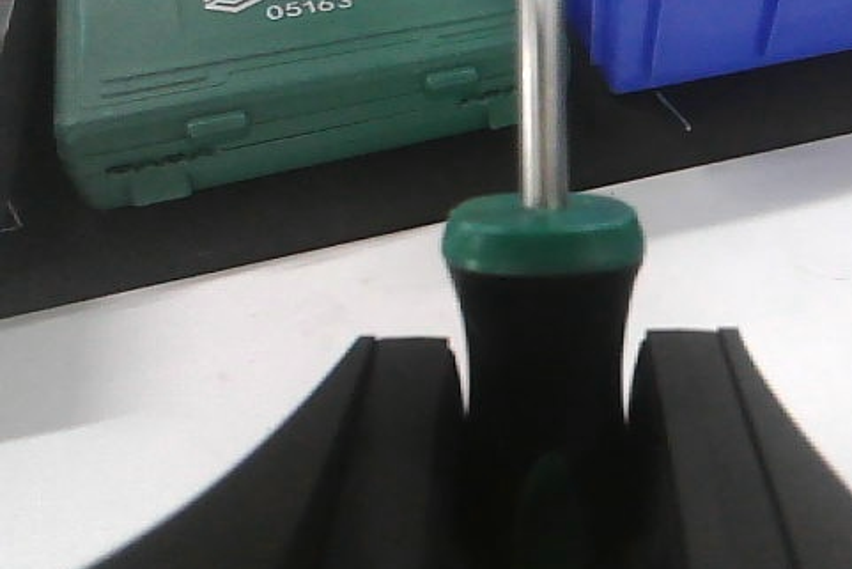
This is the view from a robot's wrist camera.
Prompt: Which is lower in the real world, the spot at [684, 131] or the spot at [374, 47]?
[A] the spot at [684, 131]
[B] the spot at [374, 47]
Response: A

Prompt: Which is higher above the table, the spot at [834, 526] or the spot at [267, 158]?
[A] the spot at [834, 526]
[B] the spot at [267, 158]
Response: A

